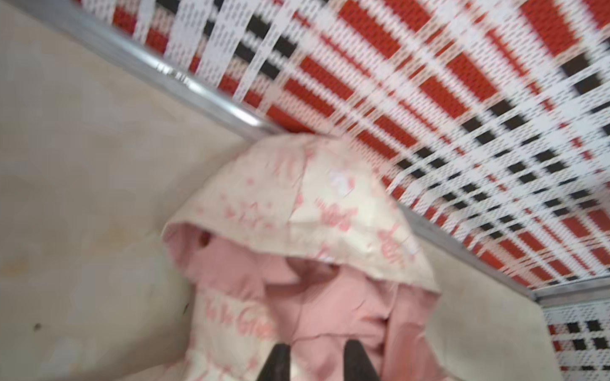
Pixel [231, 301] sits 8 inches from the camera.
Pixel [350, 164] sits 12 inches from the camera.
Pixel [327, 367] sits 9 inches from the camera.
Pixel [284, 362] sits 3 inches from the camera.
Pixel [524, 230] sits 19 inches from the camera.
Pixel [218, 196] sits 9 inches from the camera.
